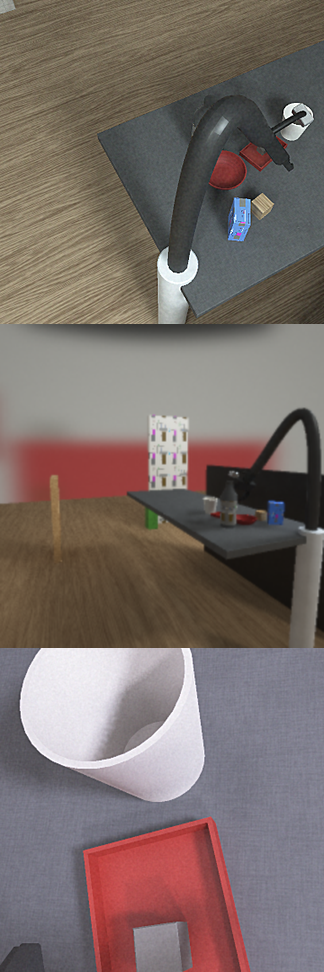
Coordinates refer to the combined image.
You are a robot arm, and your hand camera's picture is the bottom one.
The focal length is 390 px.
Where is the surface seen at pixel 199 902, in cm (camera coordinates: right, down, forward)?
(1.9, 4.7, 19.6)

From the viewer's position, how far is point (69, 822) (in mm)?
236

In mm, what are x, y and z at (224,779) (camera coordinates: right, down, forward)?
(35, -17, 214)

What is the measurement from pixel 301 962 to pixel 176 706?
0.425 ft

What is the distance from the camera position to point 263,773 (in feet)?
0.68

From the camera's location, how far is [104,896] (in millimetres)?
213

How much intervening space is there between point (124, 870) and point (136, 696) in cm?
9.5

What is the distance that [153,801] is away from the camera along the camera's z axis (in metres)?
0.22

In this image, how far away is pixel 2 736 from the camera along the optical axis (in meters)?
0.27

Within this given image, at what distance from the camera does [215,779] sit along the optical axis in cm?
21.6

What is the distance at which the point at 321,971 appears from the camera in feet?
0.57

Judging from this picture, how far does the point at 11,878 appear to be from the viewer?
237 mm

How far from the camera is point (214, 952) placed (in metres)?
0.19

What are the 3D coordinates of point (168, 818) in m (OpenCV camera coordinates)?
(0.004, 0.005, 0.217)
